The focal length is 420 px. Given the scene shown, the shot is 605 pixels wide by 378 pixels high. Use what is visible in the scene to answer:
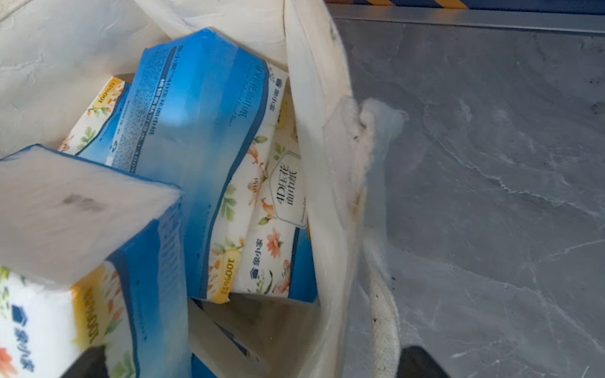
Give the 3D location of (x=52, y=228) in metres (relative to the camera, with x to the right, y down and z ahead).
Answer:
(-0.089, 0.013, 0.141)

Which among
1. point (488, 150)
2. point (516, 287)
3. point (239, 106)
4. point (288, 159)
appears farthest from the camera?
point (488, 150)

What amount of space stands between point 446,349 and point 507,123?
0.206 m

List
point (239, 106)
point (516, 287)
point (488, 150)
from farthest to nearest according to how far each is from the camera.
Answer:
point (488, 150)
point (516, 287)
point (239, 106)

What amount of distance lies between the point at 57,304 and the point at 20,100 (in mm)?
209

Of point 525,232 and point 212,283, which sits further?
point 525,232

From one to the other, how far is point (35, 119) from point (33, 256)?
0.196 metres

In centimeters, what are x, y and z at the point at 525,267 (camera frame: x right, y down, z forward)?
(18.4, 5.8, 38.6)

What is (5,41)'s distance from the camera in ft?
0.752

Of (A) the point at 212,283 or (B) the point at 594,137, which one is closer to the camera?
(A) the point at 212,283

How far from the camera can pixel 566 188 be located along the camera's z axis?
0.400 meters

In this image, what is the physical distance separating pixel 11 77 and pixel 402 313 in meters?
0.352

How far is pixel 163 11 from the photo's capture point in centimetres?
21.2

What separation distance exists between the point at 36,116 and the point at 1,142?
0.099ft

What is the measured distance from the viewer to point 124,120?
246 mm

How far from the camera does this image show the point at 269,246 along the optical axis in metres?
0.265

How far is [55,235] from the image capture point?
138 millimetres

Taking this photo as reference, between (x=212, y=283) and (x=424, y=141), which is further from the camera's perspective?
(x=424, y=141)

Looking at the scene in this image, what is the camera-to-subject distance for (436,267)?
39.7cm

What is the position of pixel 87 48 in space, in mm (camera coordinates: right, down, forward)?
(-145, -89, 258)

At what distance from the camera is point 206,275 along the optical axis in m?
0.240

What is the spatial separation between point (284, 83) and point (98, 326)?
0.532 feet

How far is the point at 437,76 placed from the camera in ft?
1.498
